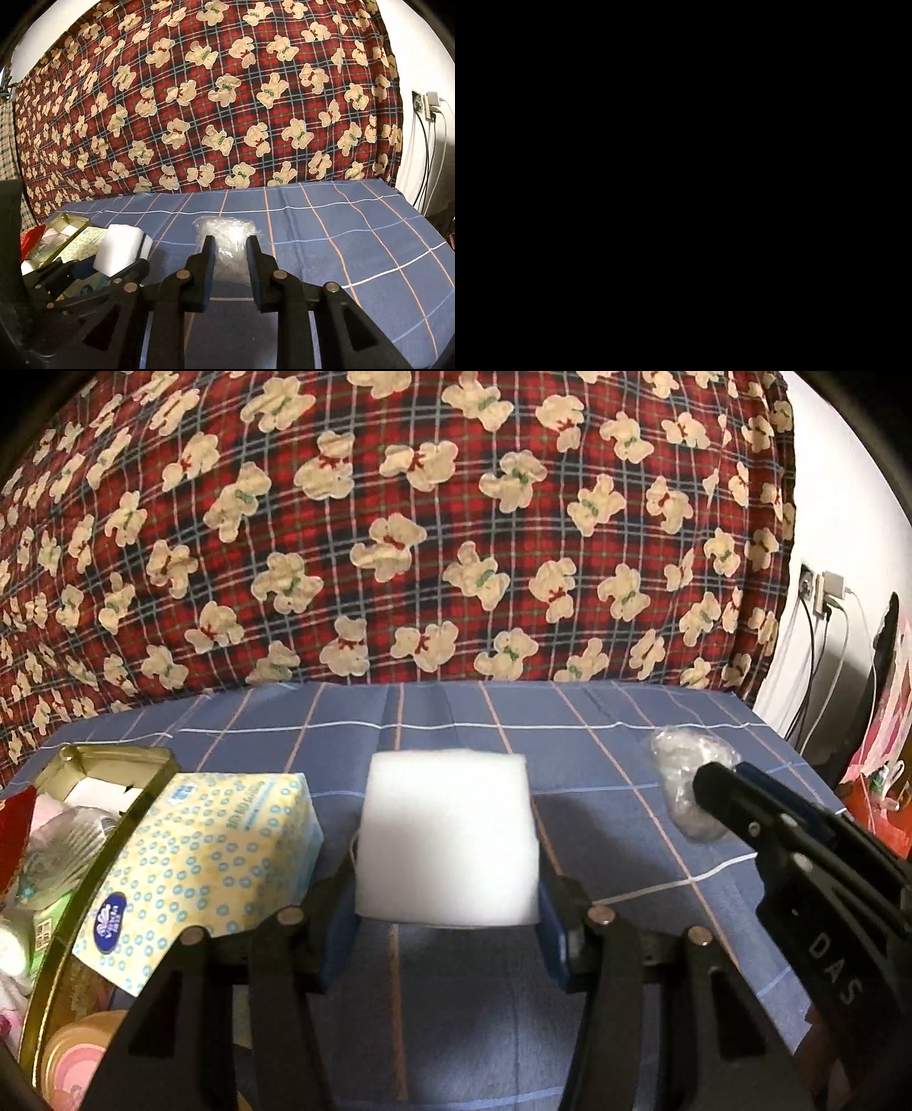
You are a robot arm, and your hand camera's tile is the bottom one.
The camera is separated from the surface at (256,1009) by 4.5cm.
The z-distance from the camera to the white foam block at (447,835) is 10.1cm.
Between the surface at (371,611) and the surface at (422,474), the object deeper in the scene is the surface at (371,611).
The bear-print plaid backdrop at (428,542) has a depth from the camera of 29.7cm.
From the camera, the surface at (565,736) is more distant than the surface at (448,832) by 20.4cm.
